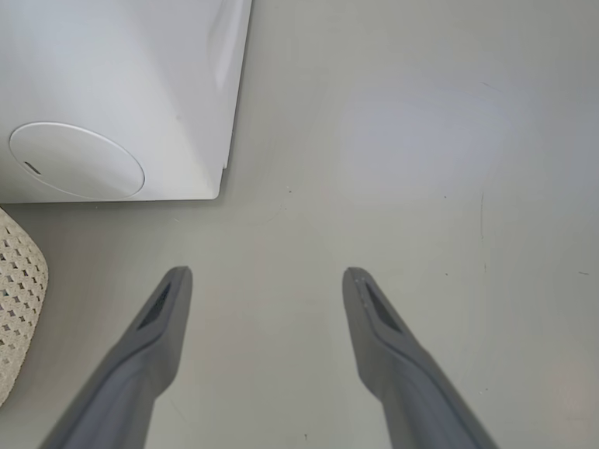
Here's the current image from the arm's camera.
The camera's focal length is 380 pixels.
Looking at point (93, 57) and point (354, 432), what sits nearer the lens is point (93, 57).
Point (490, 266) and point (23, 153) are 36.2 centimetres apart.
Point (41, 424) and point (468, 284) are 32.4 centimetres apart.
